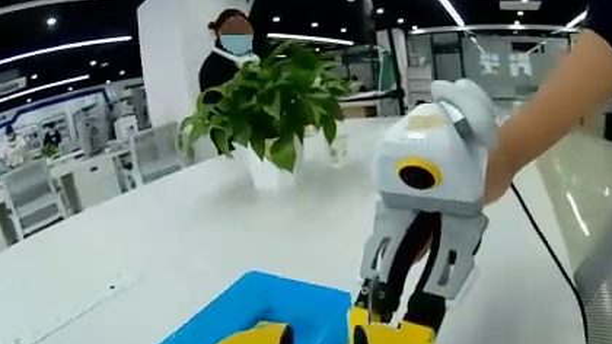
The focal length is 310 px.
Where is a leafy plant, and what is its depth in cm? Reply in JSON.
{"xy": [293, 104], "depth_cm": 61.8}
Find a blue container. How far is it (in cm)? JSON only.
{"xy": [258, 298], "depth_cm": 31.2}
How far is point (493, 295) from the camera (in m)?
0.288
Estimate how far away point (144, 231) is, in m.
0.584
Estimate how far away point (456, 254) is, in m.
0.185
